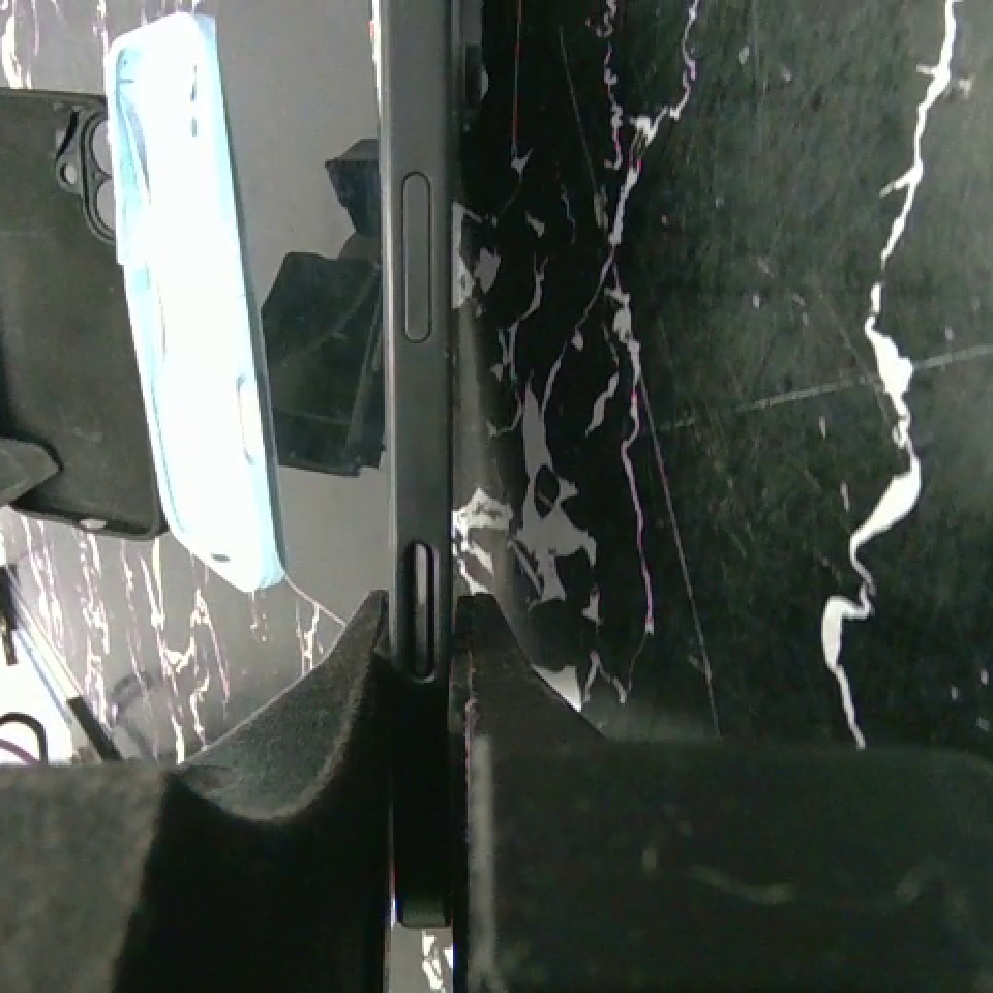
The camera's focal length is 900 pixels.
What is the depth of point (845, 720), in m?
0.123
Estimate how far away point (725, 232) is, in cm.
12.0
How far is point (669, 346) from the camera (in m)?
0.132
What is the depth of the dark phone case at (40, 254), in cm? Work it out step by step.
Real span ≈ 15.5 cm
Edges: (17, 91), (79, 523)
Apparent span = √((79 − 17)² + (523 − 91)²) = 436 px
Distance = focal length × real span / apparent span = 900 × 15.5 / 436 = 32.0 cm
